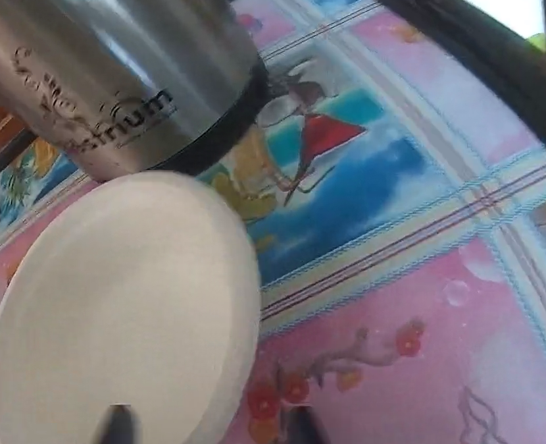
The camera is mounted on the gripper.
| distance camera to pixel 57,270 | 6.4 inches |
| farther object (the white shallow bowl located at 124,319 | pixel 282,361) | the white shallow bowl located at 124,319 |
| viewer distance to pixel 397,138 | 6.8 inches |
| estimated depth of pixel 115,92 | 6.1 inches |
| depth of pixel 85,435 | 5.2 inches |
| the white shallow bowl located at 124,319 ↔ pixel 115,92 distance | 3.9 inches |
| camera-to-pixel 294,14 distance | 9.8 inches |
